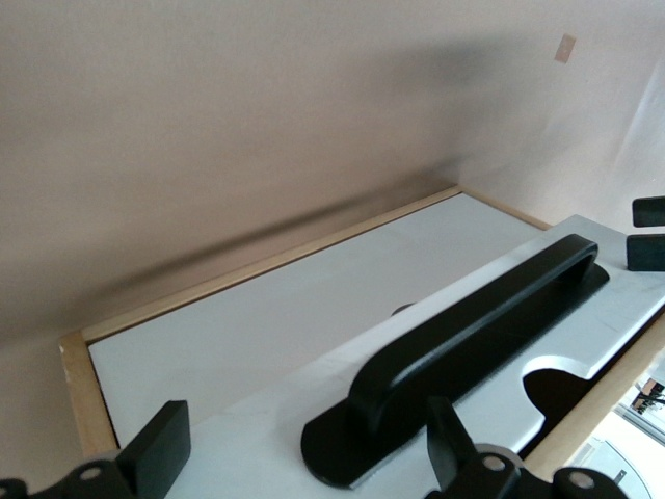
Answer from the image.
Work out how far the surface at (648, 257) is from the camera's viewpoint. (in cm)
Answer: 24.2 cm.
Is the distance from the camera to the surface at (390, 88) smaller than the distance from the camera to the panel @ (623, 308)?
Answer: No.
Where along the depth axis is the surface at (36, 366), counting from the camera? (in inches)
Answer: 8.9 in.
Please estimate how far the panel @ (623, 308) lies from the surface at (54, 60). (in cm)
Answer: 30.4 cm.
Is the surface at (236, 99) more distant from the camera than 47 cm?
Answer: No.
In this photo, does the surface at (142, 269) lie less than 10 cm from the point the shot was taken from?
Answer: No.
